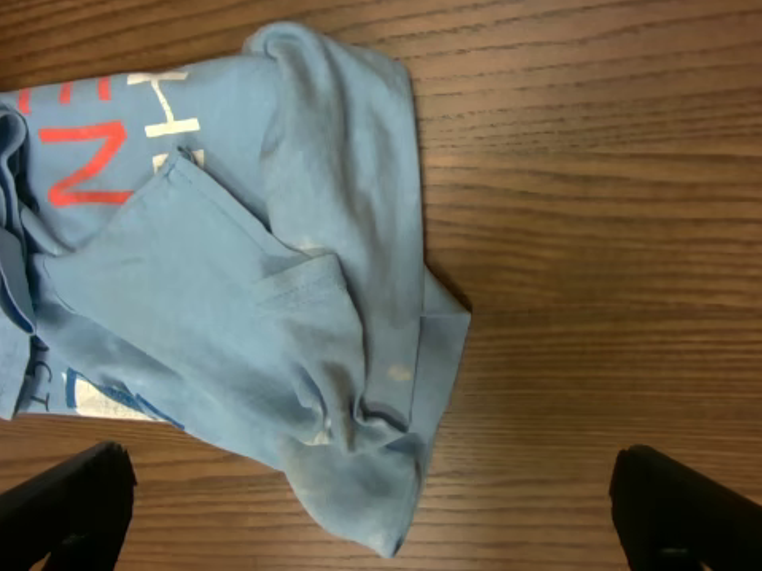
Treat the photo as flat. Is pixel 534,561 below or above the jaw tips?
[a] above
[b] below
b
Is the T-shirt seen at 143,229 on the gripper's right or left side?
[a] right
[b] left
b
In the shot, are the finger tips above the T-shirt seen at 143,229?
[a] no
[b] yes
a
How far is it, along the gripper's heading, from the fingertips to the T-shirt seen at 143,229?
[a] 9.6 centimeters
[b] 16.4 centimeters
b
